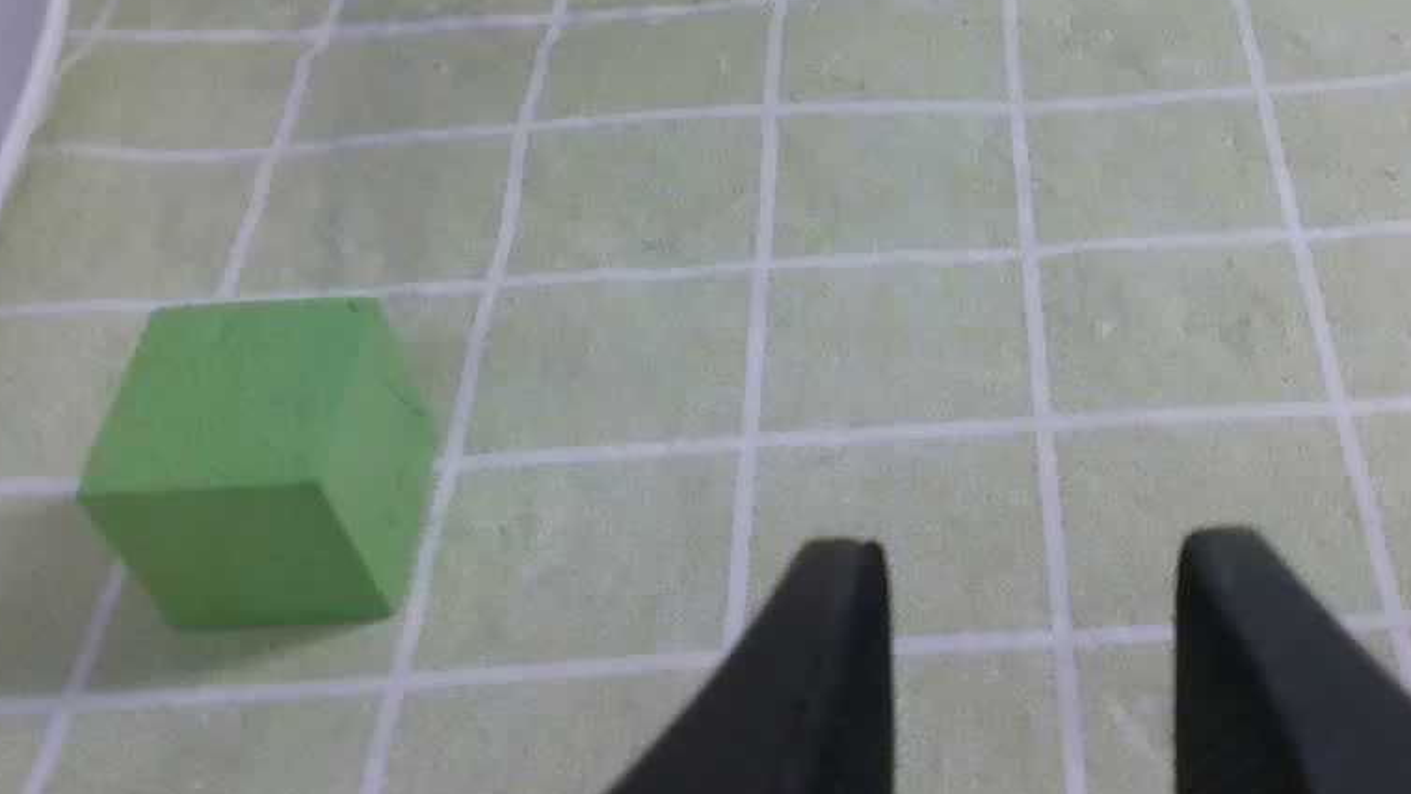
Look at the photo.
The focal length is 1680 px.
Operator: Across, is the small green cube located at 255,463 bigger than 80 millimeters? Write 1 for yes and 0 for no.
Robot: 0
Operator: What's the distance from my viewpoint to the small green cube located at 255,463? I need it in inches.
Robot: The depth is 9.2 inches.
